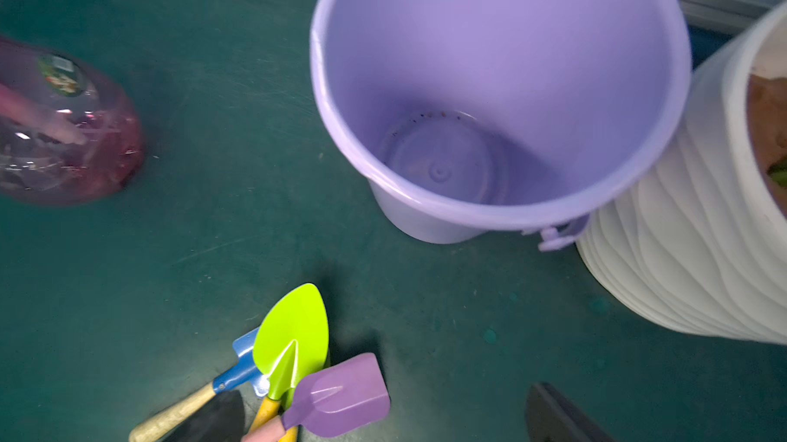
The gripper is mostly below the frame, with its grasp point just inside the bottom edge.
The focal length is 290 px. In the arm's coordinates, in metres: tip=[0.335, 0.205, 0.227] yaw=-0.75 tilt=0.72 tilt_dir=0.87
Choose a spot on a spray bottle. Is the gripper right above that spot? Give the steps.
Spray bottle: pixel (45, 134)
Going straight down, the gripper lands at: (386, 353)
Offset right in the picture ~ -0.302 m
Offset up in the picture ~ 0.176 m
Picture right, in the arm's axes = (cos(yaw), sin(yaw)) = (cos(-0.75), sin(-0.75)) = (0.732, -0.682)
Picture up, in the arm's axes = (-sin(yaw), cos(yaw)) = (0.682, 0.732)
Move = offset right * picture right + offset up * picture up = -0.302 * (0.732, -0.682) + 0.176 * (0.682, 0.732) = (-0.101, 0.335) m
Target = tip + move = (0.335, 0.205) + (-0.101, 0.335) = (0.234, 0.540) m
Length of the move = sqrt((-0.101)**2 + 0.335**2) = 0.350 m
Lined up (within 0.02 m)? 0.350 >= 0.02, so no
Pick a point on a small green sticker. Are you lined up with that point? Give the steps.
Small green sticker: pixel (61, 74)
Going straight down, the gripper lands at: (386, 353)
Offset right in the picture ~ -0.282 m
Offset up in the picture ~ 0.220 m
Picture right, in the arm's axes = (cos(yaw), sin(yaw)) = (cos(-0.75), sin(-0.75)) = (0.732, -0.682)
Picture up, in the arm's axes = (-sin(yaw), cos(yaw)) = (0.682, 0.732)
Move = offset right * picture right + offset up * picture up = -0.282 * (0.732, -0.682) + 0.220 * (0.682, 0.732) = (-0.056, 0.353) m
Target = tip + move = (0.335, 0.205) + (-0.056, 0.353) = (0.279, 0.558) m
Length of the move = sqrt((-0.056)**2 + 0.353**2) = 0.357 m
Lined up (within 0.02 m)? 0.357 >= 0.02, so no
